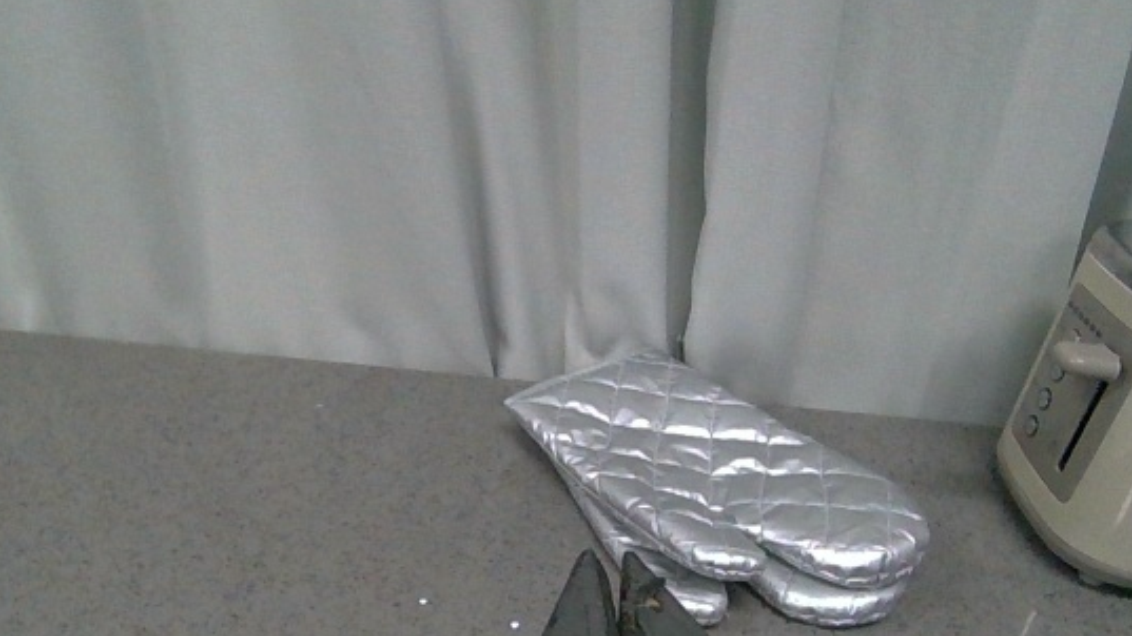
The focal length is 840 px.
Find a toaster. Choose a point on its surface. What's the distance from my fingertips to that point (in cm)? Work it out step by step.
Where the fingertips would meet: at (600, 577), depth ≈ 10.2 cm
Toaster: at (1095, 445), depth ≈ 48.2 cm
Ahead = object depth − fingertip depth = 48.2 − 10.2 = 38.0 cm
Right of the fingertips ≈ 32.5 cm
Down from the fingertips ≈ -0.7 cm
Straight-line distance = √(ahead² + right² + down²) = √(38.0² + 32.5² + (-0.7)²) = 50.0 cm
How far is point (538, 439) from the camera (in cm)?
57.4
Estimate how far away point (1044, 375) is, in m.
0.529
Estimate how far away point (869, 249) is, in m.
0.600
